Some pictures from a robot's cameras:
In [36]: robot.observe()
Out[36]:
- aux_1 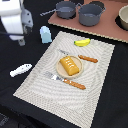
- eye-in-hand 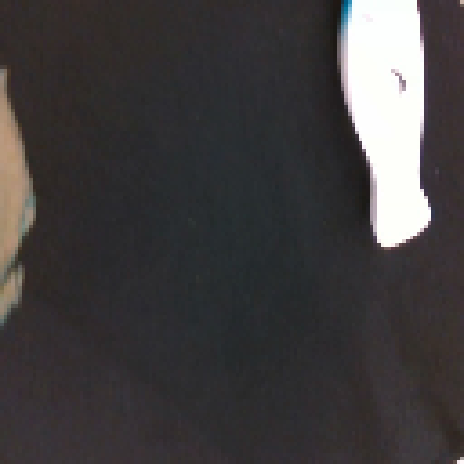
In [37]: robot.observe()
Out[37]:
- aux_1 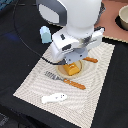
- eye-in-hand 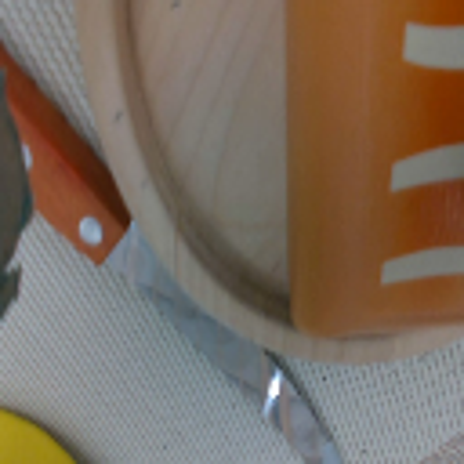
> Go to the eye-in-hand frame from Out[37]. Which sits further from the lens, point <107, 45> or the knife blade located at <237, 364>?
The knife blade located at <237, 364>.
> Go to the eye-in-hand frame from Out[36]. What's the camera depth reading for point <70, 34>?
18.5 centimeters.
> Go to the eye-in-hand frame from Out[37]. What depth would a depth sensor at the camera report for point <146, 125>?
9.0 centimeters.
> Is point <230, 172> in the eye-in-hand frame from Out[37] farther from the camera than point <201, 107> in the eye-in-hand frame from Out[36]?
No.
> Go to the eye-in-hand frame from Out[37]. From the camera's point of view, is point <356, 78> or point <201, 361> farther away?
Point <201, 361>.
